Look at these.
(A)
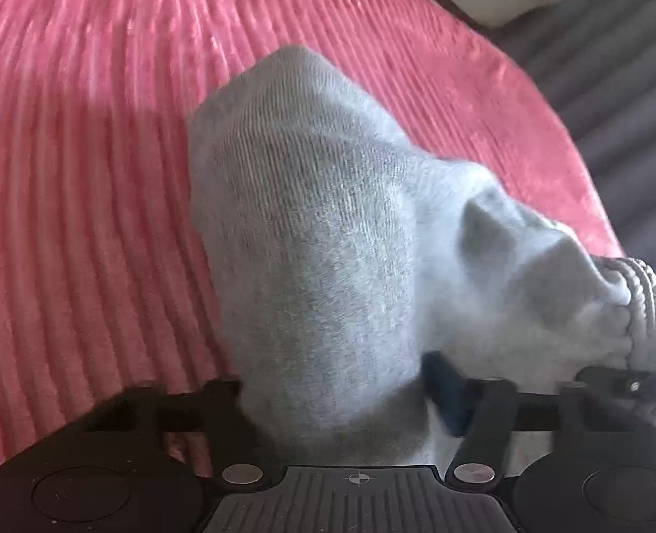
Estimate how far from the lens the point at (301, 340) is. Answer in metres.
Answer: 0.092 m or so.
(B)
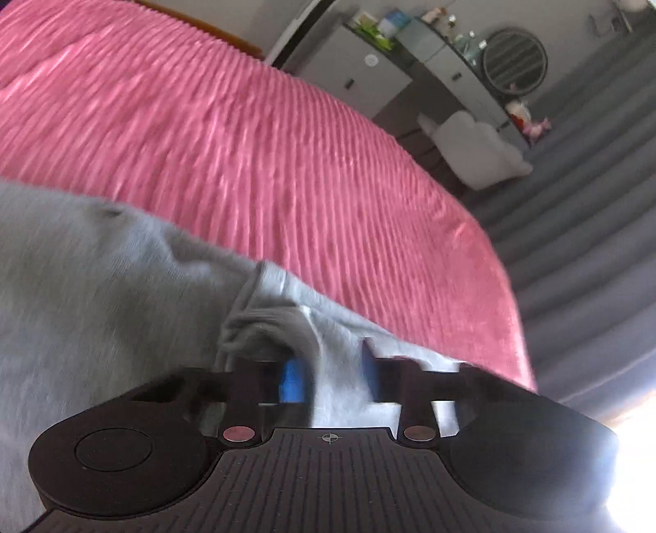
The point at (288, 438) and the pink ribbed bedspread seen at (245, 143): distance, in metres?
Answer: 0.264 m or so.
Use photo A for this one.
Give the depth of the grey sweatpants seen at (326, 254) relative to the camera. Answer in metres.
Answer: It's 0.095 m away.
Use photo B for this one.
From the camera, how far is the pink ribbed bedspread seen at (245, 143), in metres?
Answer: Roughly 0.261 m.
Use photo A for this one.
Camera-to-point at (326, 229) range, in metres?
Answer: The point at (326, 229) sits about 0.096 m away.
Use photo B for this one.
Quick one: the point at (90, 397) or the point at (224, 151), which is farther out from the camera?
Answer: The point at (224, 151) is deeper.
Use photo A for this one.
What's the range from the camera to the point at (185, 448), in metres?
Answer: It's 0.108 m away.
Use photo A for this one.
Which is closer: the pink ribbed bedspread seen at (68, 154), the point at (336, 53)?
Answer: The pink ribbed bedspread seen at (68, 154).
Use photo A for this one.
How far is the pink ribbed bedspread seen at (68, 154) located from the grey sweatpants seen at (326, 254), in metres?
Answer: ~0.116 m
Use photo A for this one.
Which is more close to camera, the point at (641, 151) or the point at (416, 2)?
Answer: It looks like the point at (416, 2) is nearer.
